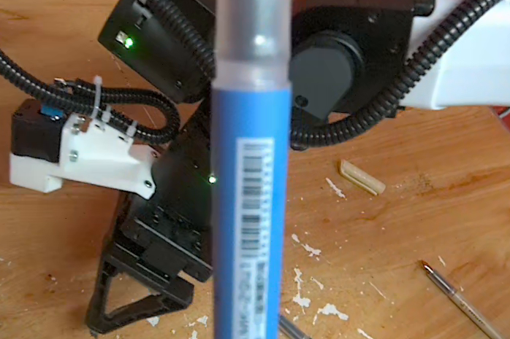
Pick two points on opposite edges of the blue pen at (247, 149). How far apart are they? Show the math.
True span ≈ 1.1 cm
Edge pixels: (212, 149), (288, 150)
Span in pixels = √((288 - 212)² + (150 - 149)²) = 76 px
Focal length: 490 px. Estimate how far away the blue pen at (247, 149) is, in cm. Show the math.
Depth = focal length · true span / span in pixels = 490 · 1.1 / 76 = 7.1 cm
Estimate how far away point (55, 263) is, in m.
0.393
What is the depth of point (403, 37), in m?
0.228
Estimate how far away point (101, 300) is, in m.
0.330
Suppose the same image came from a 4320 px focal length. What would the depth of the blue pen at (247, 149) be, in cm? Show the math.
Depth = focal length · true span / span in pixels = 4320 · 1.1 / 76 = 62.5 cm
